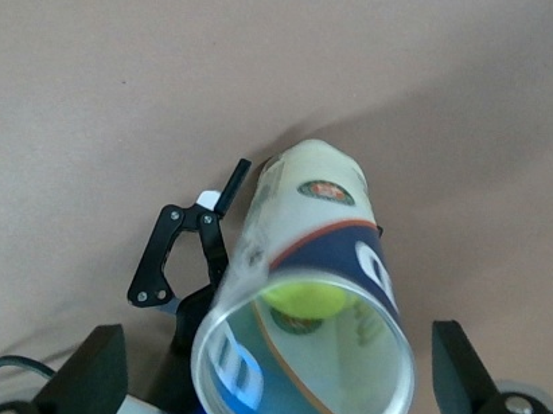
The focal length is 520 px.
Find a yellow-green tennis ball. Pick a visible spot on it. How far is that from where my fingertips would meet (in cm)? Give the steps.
Where the fingertips would meet: at (279, 331), depth: about 16.4 cm
Yellow-green tennis ball: at (308, 300), depth: about 23.5 cm
Forward = object depth - fingertip depth = 23.5 - 16.4 = 7.1 cm
Right of the fingertips: about 0.8 cm
Down from the fingertips: about 1.2 cm
Distance = sqrt(forward^2 + right^2 + down^2) = sqrt(7.1^2 + 0.8^2 + 1.2^2) = 7.2 cm
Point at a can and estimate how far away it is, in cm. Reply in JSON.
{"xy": [303, 367], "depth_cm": 22.0}
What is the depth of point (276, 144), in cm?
36.6
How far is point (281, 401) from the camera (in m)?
0.208
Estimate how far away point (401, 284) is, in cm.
38.8
